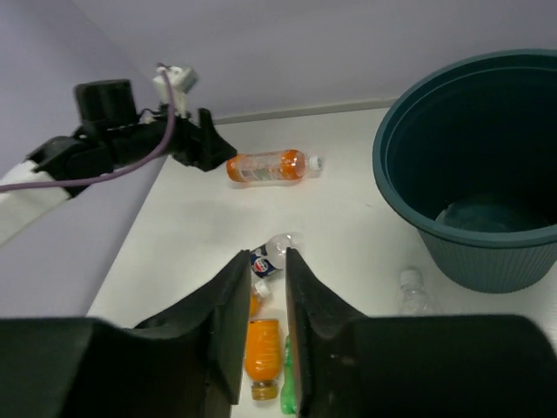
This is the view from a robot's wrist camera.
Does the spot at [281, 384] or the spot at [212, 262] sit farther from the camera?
The spot at [212, 262] is deeper.
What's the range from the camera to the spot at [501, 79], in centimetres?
Estimated at 37.6 cm.
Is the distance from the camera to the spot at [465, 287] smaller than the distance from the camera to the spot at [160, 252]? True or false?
True
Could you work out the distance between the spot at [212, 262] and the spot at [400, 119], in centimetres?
roughly 49.0 cm
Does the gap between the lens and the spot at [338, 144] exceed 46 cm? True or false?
True
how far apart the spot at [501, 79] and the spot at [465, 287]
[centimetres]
Estimated: 28.1 cm.
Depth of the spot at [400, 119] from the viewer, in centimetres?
39.6 cm from the camera.
